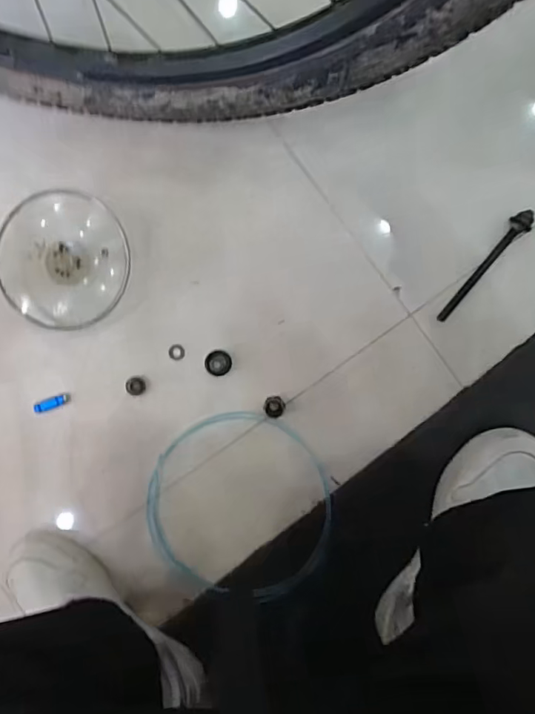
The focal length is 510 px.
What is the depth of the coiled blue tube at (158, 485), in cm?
59.5
